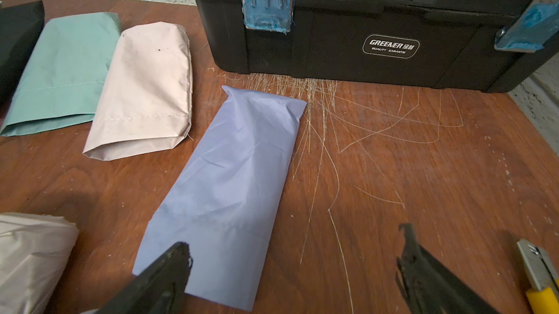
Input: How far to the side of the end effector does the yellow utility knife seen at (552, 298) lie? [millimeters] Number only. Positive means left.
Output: -169
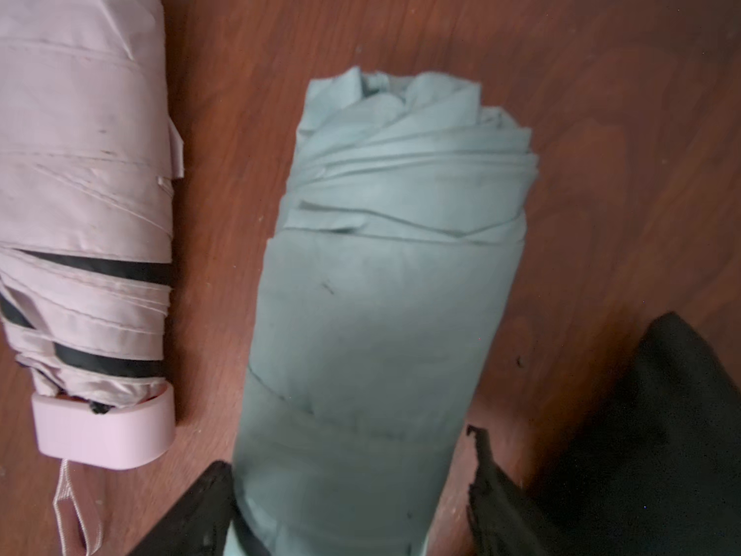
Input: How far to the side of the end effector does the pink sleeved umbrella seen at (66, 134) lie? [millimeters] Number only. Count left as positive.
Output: 87
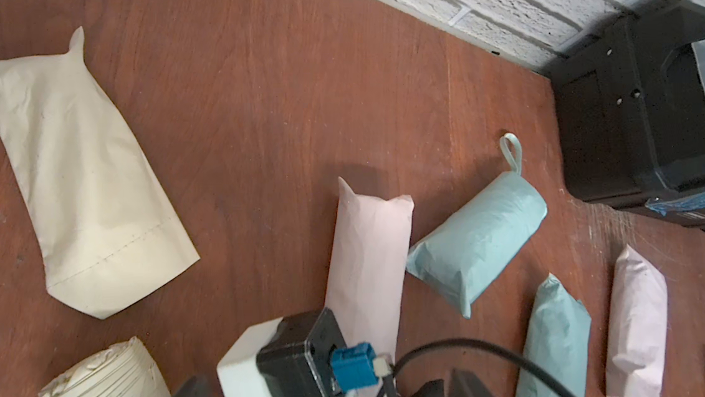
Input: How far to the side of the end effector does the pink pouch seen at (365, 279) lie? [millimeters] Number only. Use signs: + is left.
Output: -25
